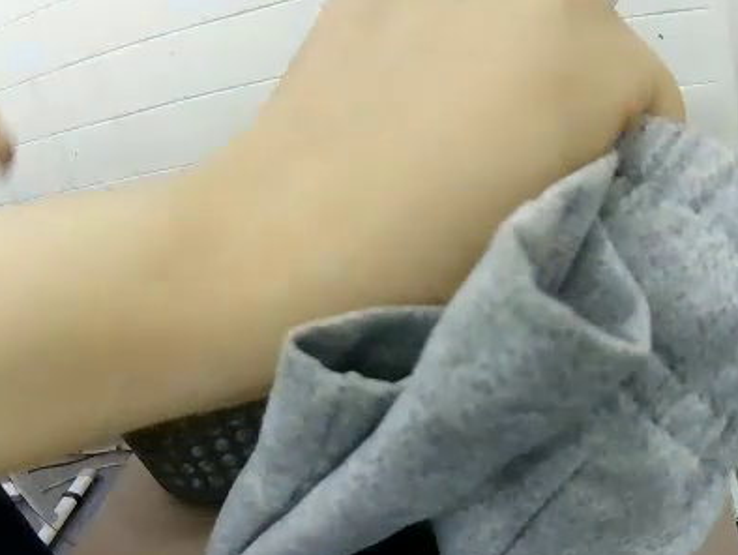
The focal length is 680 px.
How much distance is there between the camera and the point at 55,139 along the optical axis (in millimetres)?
1873

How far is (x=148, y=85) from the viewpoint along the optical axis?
1738 millimetres

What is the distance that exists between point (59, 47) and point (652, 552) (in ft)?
6.626

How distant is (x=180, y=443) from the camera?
1.791ft

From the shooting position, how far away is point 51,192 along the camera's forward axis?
6.449ft

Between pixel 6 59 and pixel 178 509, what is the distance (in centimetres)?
172.6

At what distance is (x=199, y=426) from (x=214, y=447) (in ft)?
0.089

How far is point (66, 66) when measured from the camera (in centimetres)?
175.4

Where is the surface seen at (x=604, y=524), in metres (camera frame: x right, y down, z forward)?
(0.028, 0.029, 0.073)

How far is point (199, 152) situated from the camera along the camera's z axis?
1795mm

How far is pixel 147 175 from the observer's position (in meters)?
1.866

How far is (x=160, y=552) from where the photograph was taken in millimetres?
559

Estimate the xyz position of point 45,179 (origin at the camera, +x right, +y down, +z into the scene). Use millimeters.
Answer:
(-1013, -306, 1947)

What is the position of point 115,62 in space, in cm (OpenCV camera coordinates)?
(-70.2, -59.4, 172.4)

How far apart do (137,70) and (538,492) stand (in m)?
1.871

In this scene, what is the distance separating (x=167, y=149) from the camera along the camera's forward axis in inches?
71.44
